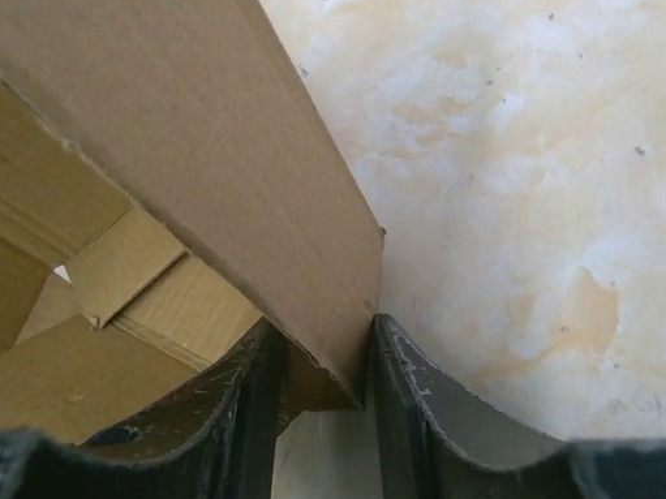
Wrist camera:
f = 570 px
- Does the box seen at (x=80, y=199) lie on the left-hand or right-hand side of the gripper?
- Left
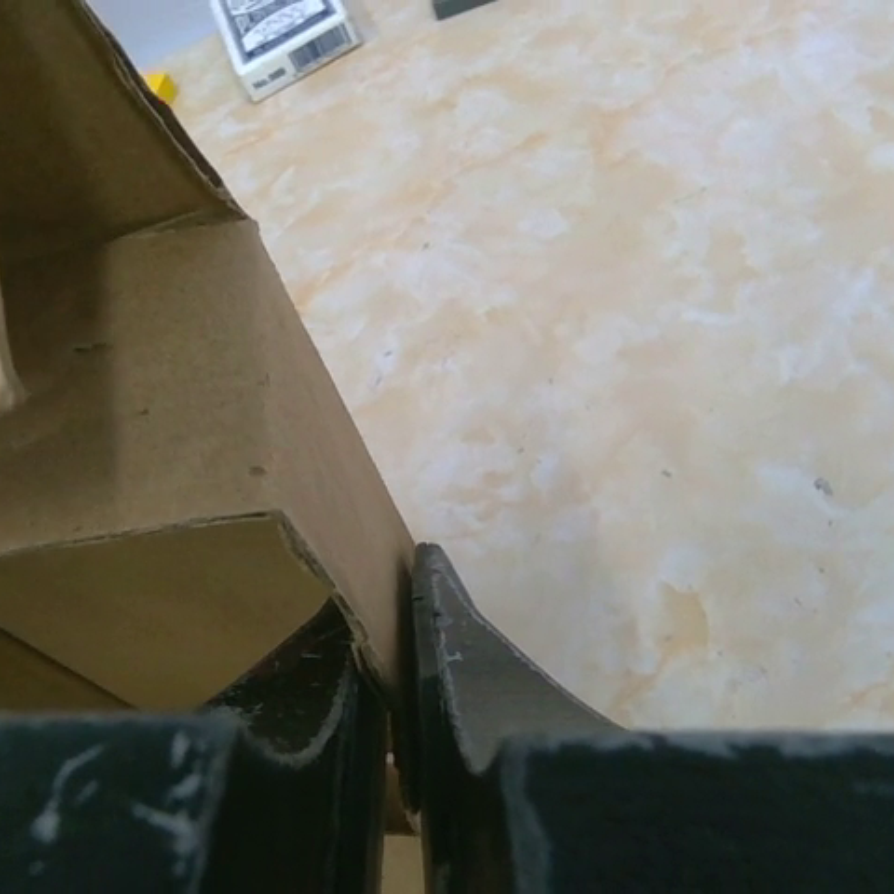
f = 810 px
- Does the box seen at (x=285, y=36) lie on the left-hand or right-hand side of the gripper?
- Left
